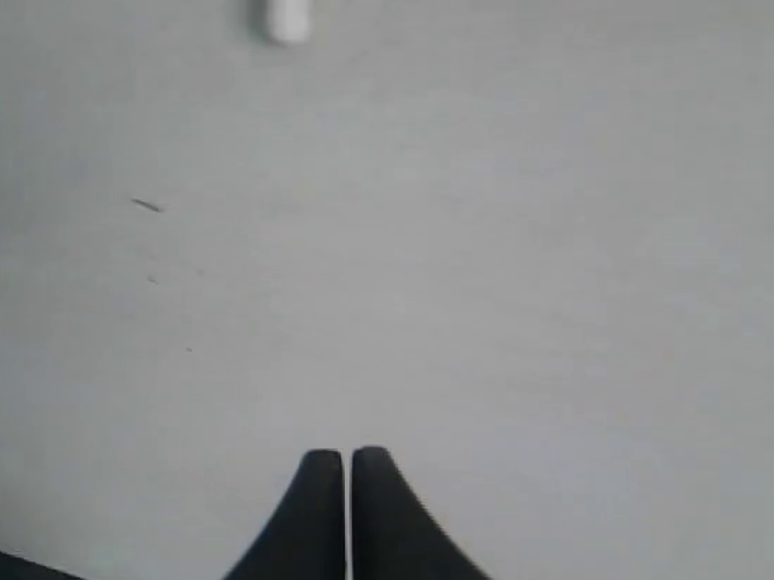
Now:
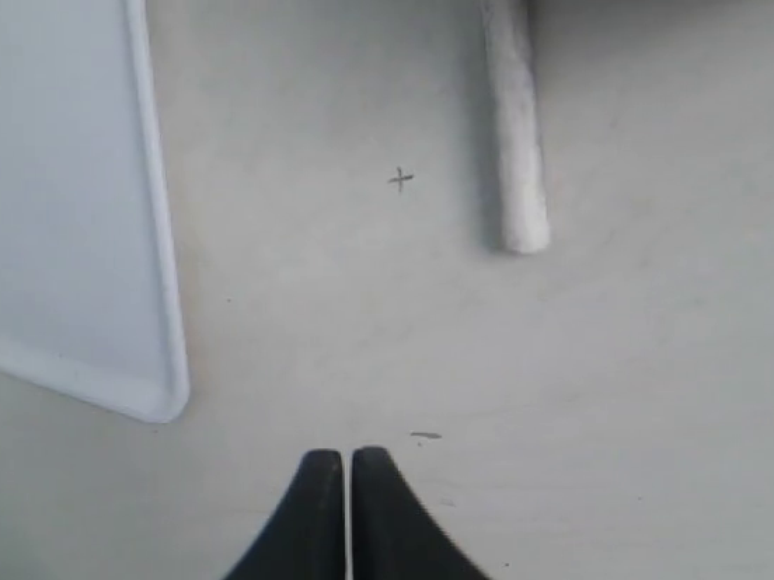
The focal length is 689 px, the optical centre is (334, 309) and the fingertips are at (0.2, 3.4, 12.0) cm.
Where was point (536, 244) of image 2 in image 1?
[293, 33]
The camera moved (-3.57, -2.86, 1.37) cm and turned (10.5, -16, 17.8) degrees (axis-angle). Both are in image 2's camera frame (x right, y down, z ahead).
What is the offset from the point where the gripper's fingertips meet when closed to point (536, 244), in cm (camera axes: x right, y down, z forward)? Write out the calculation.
Match in image 1: (293, 33)
Lens distortion: small
Without the rotation = (293, 33) rotated by (-10.5, 16, -17.8) degrees = (422, 163)
Parallax in x = 422 - 536 = -114 px
Pixels from centre = 422 - 334 = 88 px
Depth = (focal length * move right - pixels from centre * move ahead) / parallax = (689 * (-3.57) - 88 * 1.37) / (-114) = (-2459.73 - 120.56) / (-114) = -2580.29 / (-114) = 22.6 cm
Right of the camera = (x - centre x) * depth / focal length = (536 - 334) * 22.6 / 689 = 6.6 cm
Down from the camera = (y - centre y) * depth / focal length = (244 - 309) * 22.6 / 689 = -2.1 cm
From the fingertips = (right, down, depth) - fingertips = (6.6, -2.1, 22.6) - (0.2, 3.4, 12.0) = (6.4, -5.5, 10.6) cm
Is that point where the fingertips would close? no
